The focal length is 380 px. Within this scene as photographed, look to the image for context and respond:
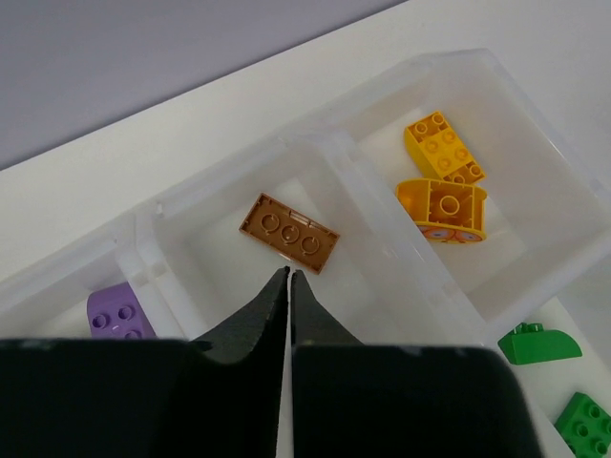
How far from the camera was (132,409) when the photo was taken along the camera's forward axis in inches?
1.19

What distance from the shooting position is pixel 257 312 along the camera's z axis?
98 millimetres

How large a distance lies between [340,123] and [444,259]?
127 mm

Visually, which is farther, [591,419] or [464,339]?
[591,419]

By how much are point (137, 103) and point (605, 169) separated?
1.266ft

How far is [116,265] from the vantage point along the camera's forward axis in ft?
0.789

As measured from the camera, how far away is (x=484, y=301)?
228mm

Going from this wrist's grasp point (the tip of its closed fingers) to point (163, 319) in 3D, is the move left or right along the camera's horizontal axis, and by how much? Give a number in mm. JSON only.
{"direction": "left", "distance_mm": 63}

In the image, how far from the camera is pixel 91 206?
0.888ft

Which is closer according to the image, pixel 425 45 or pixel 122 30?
pixel 122 30

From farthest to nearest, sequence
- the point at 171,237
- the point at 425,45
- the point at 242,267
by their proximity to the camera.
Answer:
1. the point at 425,45
2. the point at 242,267
3. the point at 171,237

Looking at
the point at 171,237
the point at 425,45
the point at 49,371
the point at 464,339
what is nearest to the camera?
the point at 49,371

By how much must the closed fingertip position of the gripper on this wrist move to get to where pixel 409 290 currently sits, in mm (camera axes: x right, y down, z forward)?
(64, 15, 57)

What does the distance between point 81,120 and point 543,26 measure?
40.1 centimetres

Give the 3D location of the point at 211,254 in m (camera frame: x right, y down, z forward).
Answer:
(-0.066, 0.016, 0.267)

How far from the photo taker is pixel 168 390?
0.032 m

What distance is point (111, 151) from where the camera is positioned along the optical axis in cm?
28.0

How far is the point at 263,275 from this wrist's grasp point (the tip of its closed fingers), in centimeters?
12.1

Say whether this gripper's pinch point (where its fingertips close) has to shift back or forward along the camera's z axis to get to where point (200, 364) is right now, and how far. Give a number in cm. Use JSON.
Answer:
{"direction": "back", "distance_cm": 10.9}

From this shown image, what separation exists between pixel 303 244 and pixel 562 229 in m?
0.172

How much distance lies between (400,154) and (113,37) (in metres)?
0.222

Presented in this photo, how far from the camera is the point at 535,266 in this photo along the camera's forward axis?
0.234m

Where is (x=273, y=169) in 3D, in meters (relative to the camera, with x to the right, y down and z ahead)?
(-0.021, -0.043, 0.257)

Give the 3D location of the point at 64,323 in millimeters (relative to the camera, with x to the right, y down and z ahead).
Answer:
(-163, 63, 251)

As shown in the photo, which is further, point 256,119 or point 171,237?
point 256,119

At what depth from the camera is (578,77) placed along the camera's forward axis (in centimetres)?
32.9

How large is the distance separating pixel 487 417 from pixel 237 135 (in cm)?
28.4
